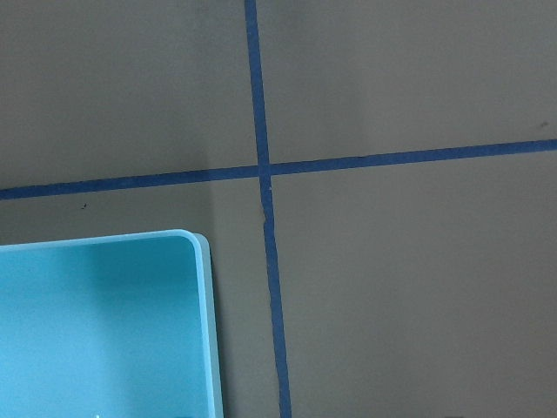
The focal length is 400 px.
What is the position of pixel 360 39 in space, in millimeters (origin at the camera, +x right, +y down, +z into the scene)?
(72, -150, 360)

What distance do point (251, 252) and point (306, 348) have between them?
0.329 feet

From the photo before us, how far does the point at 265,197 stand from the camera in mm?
359

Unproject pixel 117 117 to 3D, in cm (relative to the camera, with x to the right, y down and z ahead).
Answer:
(-14.2, -7.9, 35.3)

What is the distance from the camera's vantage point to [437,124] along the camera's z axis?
1.190 ft

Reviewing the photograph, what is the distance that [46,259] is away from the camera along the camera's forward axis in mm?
350

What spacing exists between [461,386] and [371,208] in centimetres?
18.3

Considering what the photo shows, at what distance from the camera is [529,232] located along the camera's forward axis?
1.204 ft

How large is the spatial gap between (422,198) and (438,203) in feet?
0.049

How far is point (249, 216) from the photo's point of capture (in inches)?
14.10

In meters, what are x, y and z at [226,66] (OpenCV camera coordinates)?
(-0.047, -0.125, 0.356)

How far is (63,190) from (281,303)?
0.710 feet

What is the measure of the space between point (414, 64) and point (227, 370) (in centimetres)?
32.1

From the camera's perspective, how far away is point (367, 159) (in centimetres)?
36.2

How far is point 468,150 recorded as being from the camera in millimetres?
364

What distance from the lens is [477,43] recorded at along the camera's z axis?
1.189 feet

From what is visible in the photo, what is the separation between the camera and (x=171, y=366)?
1.162 ft

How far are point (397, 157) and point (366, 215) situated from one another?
0.059 m
